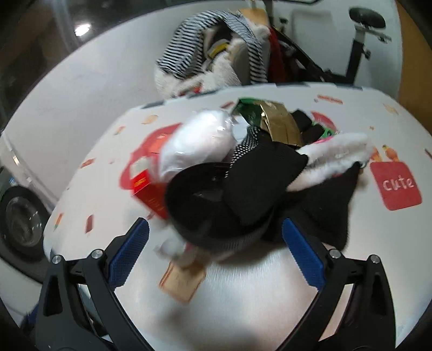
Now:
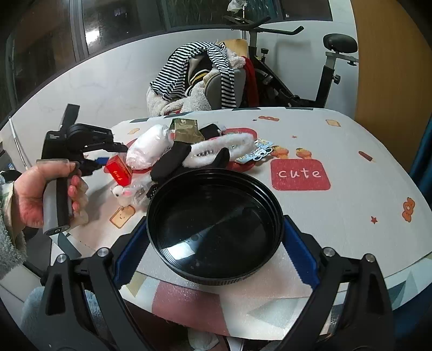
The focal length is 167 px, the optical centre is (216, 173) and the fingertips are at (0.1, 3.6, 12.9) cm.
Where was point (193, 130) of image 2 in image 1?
[289, 120]
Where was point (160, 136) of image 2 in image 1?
[222, 130]
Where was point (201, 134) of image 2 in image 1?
[298, 129]
